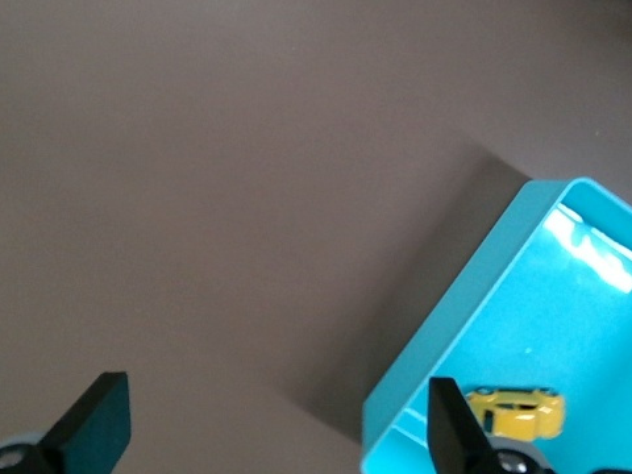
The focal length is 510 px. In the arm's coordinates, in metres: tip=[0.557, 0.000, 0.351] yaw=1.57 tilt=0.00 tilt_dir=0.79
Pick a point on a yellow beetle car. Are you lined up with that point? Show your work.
Yellow beetle car: at (516, 414)
Where the gripper would land: (301, 220)
Gap right in the image ≈ 0.215 m
Gap up in the image ≈ -0.197 m
Image right, in the arm's axes = (cos(yaw), sin(yaw)) = (cos(1.57), sin(1.57)) = (0.001, 1.000)
Image up, in the arm's axes = (-sin(yaw), cos(yaw)) = (-1.000, 0.001)
Move = gap right * image right + gap up * image up = 0.215 * (0.001, 1.000) + (-0.197) * (-1.000, 0.001) = (0.197, 0.215) m
Target = tip + move = (0.557, 0.000) + (0.197, 0.215) = (0.754, 0.215) m
Distance to move = sqrt(0.197^2 + 0.215^2) = 0.292 m
Lined up (within 0.02 m)? 0.292 >= 0.02, so no
